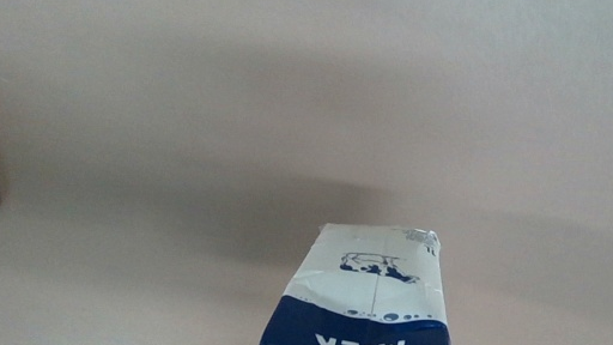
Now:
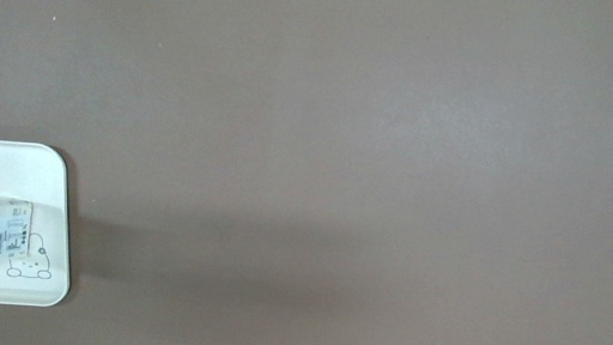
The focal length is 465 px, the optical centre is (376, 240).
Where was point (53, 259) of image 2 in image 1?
out of view
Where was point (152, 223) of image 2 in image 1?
[93, 120]
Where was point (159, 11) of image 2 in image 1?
out of view
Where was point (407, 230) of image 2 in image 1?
[468, 153]
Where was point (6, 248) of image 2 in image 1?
out of view
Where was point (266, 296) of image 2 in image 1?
[258, 232]
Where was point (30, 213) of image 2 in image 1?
out of view
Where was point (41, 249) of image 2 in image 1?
out of view
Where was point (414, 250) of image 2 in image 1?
[476, 184]
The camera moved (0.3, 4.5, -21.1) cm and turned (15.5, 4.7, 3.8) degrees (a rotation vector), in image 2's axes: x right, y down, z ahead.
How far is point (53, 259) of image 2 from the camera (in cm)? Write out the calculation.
Same point in image 1: out of view, so can't triangulate
Estimated depth ≈ 62.8 cm
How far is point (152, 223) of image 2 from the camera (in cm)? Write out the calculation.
Same point in image 1: (93, 120)
Lens distortion: small
With the camera's turn undone = (93, 120) rotated by (-15.5, -4.7, -3.8) degrees = (43, 266)
Parallax in x = 43 - 152 = -109 px
Pixels from centre = 43 - 376 = -333 px
Depth = (focal length * move right - pixels from centre * move ahead) / parallax = (465 * 0.3 - (-333) * (-21.1)) / (-109) = (139.5 - 7026.3) / (-109) = -6886.8 / (-109) = 63.2 cm
